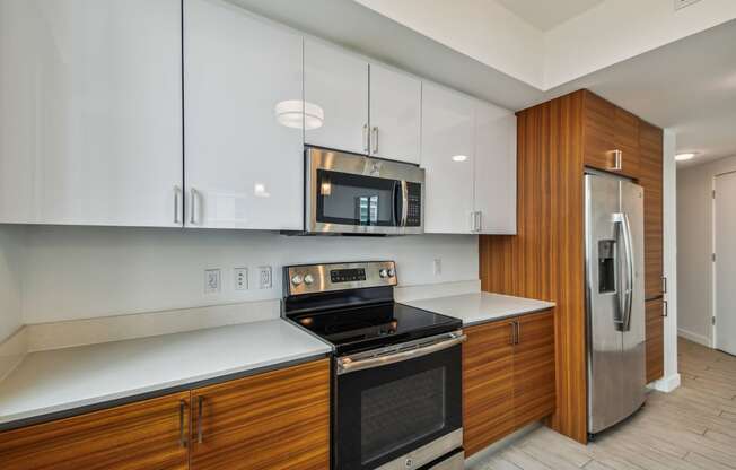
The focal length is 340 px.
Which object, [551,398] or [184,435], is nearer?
[184,435]

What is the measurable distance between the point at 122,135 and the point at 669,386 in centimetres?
419

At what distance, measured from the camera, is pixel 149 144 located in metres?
1.22

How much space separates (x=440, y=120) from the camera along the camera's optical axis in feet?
6.71

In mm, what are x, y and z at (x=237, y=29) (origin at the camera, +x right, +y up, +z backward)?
(-542, 852, -1396)

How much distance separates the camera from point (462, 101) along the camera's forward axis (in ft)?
7.09

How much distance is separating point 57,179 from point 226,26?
84 cm

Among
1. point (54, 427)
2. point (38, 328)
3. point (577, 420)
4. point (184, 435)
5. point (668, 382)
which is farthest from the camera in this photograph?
point (668, 382)

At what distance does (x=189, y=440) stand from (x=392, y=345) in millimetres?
804

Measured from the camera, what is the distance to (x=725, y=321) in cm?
388

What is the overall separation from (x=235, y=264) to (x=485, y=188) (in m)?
1.67

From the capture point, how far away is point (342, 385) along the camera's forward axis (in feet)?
4.33

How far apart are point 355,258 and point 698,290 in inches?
188

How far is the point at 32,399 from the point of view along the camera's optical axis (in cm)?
91

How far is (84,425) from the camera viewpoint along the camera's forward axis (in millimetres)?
924

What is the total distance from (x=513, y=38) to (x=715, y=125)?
7.44 feet

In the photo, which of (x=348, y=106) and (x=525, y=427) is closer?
(x=348, y=106)

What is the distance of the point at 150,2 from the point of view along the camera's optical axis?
1224 mm

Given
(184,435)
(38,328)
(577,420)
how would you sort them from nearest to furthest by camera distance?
1. (184,435)
2. (38,328)
3. (577,420)

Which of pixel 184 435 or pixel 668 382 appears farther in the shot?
pixel 668 382

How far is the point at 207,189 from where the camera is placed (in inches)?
52.4

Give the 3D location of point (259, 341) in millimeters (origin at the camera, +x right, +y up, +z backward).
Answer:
(-454, -445, -1400)

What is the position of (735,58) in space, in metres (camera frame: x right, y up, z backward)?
(1.94, 0.93, -1.77)
